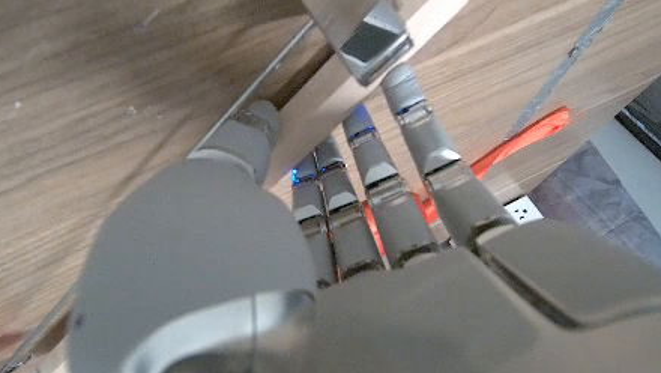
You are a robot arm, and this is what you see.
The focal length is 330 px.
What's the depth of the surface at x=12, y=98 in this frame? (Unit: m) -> 0.086
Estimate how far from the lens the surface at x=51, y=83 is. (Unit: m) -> 0.089
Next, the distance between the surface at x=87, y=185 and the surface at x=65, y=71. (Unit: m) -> 0.051
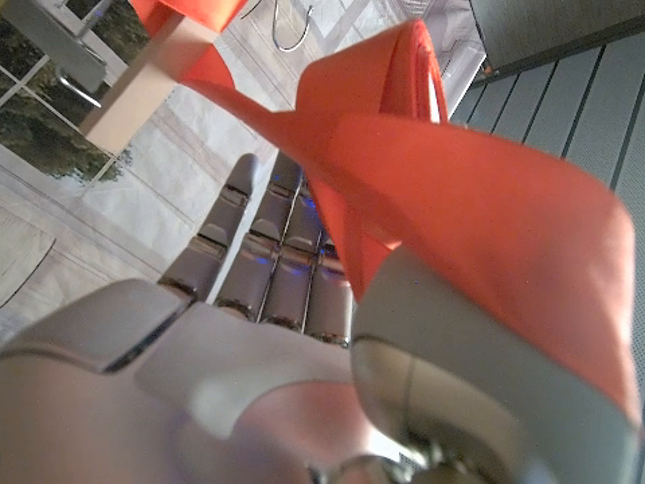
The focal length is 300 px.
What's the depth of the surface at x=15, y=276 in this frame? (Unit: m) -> 0.398
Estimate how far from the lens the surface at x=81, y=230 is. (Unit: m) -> 0.439
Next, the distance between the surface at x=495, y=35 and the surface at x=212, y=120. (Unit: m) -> 2.117
